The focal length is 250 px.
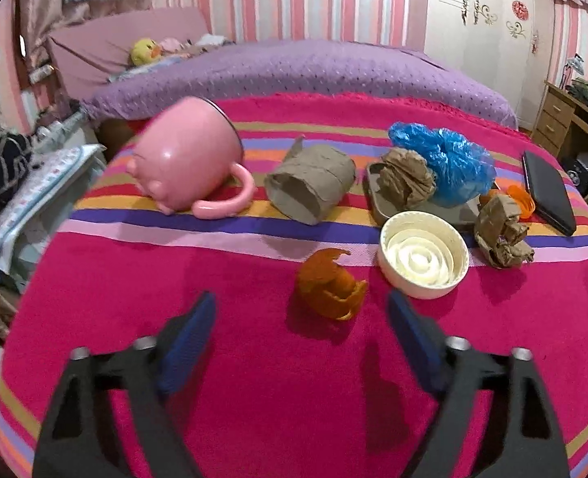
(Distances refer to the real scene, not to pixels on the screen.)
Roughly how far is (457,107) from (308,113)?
80.4 centimetres

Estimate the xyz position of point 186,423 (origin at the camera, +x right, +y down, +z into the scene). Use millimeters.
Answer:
(-52, 90, 89)

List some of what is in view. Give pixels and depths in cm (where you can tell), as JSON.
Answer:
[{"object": "pink mug", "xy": [186, 155], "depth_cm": 15.2}, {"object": "white lid", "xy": [422, 259], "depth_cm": 14.3}, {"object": "small tray", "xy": [386, 212]}, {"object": "blue plastic bag", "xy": [447, 159], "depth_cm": 15.9}, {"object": "cardboard tube", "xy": [309, 184], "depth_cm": 15.0}, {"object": "pink striped blanket", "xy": [260, 375], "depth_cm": 10.9}]

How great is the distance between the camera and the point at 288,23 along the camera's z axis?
1910mm

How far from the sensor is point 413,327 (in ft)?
0.27

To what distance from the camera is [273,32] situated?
2.00 m

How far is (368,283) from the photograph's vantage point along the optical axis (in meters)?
0.14

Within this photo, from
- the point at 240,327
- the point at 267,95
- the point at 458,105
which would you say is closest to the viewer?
the point at 240,327

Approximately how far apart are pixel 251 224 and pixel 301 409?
123mm

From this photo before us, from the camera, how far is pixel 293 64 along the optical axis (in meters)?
0.76

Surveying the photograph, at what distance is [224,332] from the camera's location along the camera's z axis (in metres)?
0.12

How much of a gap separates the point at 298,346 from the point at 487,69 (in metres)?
2.70

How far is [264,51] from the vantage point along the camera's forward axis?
42.23 inches

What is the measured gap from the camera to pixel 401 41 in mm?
1860

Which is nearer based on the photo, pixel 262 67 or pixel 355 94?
pixel 355 94

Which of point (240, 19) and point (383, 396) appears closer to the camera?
point (383, 396)

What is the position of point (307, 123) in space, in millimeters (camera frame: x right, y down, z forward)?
(15, -130, 263)

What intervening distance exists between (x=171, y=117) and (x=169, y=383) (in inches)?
6.61
